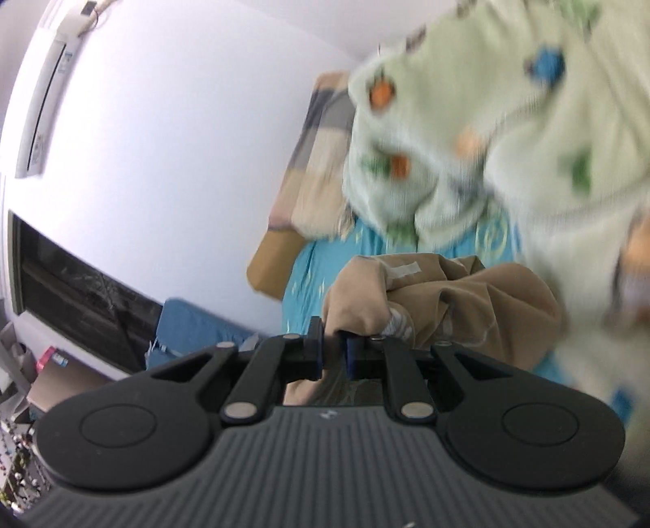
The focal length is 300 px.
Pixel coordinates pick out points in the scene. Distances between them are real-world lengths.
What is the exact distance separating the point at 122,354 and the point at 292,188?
1777 millimetres

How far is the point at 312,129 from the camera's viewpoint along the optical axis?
1.059 meters

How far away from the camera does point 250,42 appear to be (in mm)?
1025

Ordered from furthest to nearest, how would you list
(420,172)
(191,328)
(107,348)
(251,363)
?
(107,348) > (191,328) > (420,172) > (251,363)

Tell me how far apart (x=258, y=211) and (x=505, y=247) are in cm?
112.3

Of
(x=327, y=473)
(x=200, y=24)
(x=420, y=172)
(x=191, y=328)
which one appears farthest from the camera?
(x=191, y=328)

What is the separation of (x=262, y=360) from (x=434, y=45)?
36.2 centimetres

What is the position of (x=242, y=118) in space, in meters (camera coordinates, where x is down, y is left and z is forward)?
(-0.550, 0.365, 1.156)

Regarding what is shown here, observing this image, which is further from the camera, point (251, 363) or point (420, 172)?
point (420, 172)

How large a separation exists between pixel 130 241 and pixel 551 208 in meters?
1.647

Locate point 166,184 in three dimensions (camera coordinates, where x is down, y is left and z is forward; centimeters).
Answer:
(-29.4, 75.2, 122.5)

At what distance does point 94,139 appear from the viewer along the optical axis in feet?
3.534

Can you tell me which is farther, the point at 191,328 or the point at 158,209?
the point at 191,328

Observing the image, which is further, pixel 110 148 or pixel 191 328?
pixel 191 328

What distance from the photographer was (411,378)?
68 millimetres

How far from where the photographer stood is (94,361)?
1655 mm

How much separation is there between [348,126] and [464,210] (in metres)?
0.697

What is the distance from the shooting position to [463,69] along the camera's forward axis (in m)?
0.256

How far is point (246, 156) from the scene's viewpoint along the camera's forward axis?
121.9 centimetres

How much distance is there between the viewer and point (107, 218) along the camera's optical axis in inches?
49.09

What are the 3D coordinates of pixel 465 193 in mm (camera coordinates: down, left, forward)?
(-75, -187, 378)

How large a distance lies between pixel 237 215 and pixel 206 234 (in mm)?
184

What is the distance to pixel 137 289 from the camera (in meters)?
1.427
